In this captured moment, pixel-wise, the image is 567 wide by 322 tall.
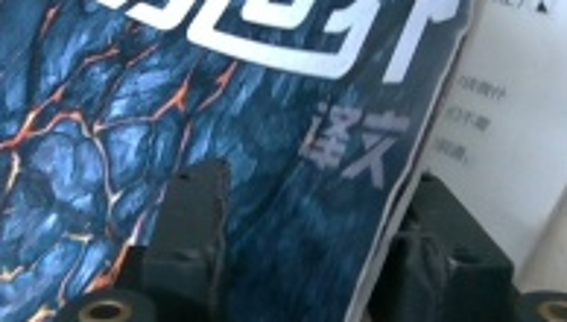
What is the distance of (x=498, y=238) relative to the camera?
4.95 inches

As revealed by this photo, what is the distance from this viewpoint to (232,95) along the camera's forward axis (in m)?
0.148

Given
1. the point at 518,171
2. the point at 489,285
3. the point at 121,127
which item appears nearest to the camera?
the point at 489,285

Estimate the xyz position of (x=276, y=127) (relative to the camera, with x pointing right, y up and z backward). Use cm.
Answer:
(-0.2, 0.7, -12.9)

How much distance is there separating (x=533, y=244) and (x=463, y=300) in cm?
5.8

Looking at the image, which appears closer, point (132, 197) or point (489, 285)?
point (489, 285)

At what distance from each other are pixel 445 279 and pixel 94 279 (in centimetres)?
9.0

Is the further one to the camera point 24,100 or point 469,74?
point 24,100

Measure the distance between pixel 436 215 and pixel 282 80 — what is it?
6.7cm

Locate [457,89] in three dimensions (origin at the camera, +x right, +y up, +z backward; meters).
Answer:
(0.037, 0.015, -0.139)

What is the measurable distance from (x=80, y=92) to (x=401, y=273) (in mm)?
109

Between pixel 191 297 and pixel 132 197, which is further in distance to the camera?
pixel 132 197

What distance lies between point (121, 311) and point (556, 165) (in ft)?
0.306

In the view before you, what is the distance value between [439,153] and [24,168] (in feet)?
0.332

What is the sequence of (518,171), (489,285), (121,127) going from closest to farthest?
(489,285), (518,171), (121,127)

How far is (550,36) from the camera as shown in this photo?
137 mm

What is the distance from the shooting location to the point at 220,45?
6.09 inches

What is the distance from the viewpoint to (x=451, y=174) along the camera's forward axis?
0.133 m

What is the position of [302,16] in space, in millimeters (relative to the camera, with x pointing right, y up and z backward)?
(4, 32, -143)

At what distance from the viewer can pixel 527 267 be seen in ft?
0.403

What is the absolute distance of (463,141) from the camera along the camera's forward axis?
0.442 feet

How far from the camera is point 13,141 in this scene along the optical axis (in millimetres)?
163

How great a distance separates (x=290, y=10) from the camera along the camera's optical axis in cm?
14.7
